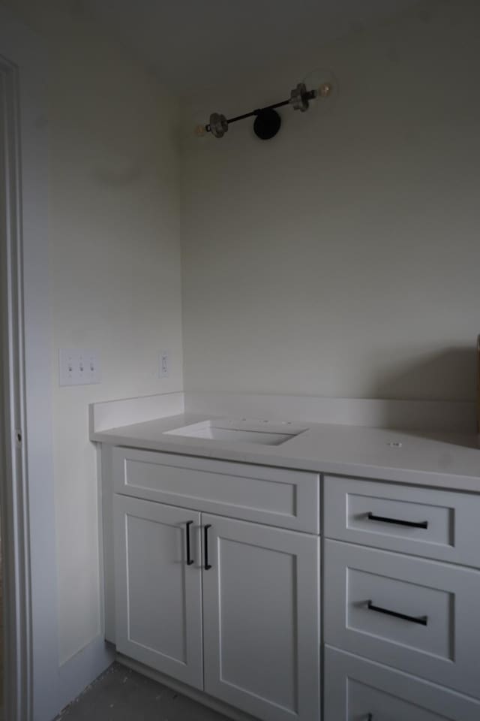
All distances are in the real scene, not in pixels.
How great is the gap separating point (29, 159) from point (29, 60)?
0.30 meters

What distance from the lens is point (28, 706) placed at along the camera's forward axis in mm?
1190

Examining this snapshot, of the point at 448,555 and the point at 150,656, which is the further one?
the point at 150,656

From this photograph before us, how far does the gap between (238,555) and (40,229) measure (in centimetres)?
119

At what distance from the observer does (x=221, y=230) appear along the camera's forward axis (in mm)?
1822

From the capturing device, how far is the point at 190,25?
1.47m

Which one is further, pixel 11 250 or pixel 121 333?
pixel 121 333

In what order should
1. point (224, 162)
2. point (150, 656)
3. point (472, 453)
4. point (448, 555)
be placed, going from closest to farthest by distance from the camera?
point (448, 555) < point (472, 453) < point (150, 656) < point (224, 162)

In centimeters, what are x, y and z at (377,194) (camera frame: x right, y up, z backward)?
(53, 64, -148)

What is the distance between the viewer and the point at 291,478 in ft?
3.47

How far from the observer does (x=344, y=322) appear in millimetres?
1555

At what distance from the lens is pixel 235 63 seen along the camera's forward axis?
1.67 m

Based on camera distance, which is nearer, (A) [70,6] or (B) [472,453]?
(B) [472,453]

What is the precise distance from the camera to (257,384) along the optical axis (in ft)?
5.71

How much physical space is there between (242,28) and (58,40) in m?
0.69

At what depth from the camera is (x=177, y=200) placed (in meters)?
1.91

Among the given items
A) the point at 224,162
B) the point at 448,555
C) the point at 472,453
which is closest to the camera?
the point at 448,555

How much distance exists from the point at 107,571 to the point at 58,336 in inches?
34.8

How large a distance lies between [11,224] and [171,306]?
799 millimetres

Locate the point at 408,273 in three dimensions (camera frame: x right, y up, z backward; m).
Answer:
(0.63, 0.32, -1.43)

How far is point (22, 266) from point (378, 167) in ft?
4.32

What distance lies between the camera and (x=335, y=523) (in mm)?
1006

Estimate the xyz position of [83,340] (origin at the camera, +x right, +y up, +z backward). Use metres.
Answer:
(-0.57, 0.07, -1.39)
